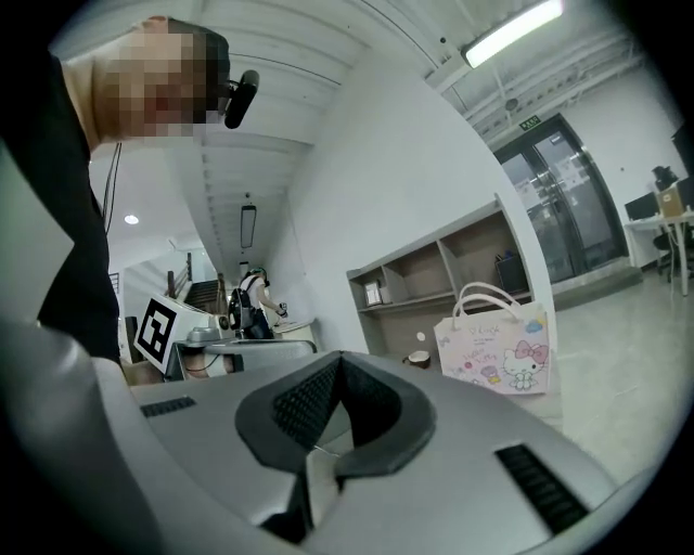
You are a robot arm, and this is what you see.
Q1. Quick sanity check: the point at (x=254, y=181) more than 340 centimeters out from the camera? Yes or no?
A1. no

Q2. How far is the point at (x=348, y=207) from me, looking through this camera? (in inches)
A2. roughly 46.2 inches

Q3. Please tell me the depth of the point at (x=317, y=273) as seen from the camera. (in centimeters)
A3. roughly 169.3 centimeters

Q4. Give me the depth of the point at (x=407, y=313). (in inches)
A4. roughly 35.2 inches

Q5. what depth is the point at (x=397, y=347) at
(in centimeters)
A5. roughly 97.0 centimeters

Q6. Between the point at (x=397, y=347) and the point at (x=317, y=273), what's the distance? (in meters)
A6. roughly 1.069 meters

